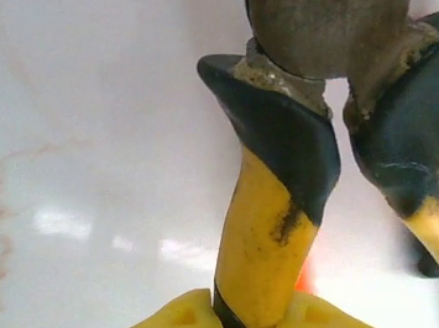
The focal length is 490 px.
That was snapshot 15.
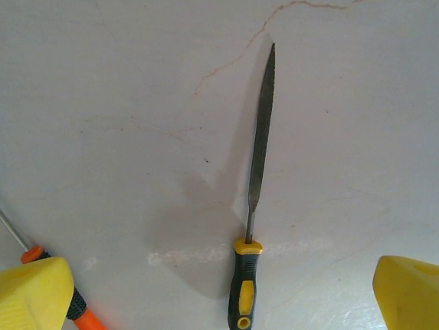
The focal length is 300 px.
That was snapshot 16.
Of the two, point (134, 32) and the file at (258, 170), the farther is the file at (258, 170).
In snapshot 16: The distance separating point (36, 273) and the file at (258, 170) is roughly 12 cm.
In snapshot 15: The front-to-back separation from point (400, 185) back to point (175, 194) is 10 cm.
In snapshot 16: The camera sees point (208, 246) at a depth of 18 cm.
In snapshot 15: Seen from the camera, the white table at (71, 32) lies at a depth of 15 cm.
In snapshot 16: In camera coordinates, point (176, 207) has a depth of 17 cm.
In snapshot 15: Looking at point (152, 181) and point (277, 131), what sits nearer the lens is point (277, 131).
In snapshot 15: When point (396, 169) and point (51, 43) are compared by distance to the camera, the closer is point (396, 169).
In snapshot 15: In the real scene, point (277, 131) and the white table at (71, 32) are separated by 11 cm, point to point.
